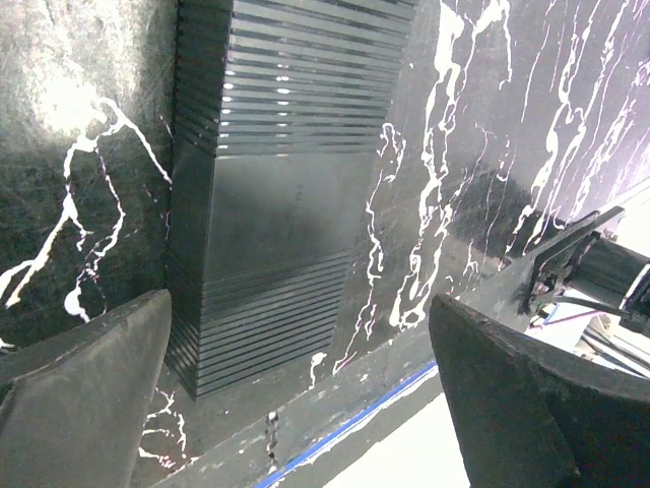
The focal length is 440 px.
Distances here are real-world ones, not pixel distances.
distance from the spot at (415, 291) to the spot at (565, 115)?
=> They're about 0.164m apart.
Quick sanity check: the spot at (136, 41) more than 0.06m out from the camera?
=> Yep
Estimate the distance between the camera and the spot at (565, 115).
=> 0.312m from the camera.
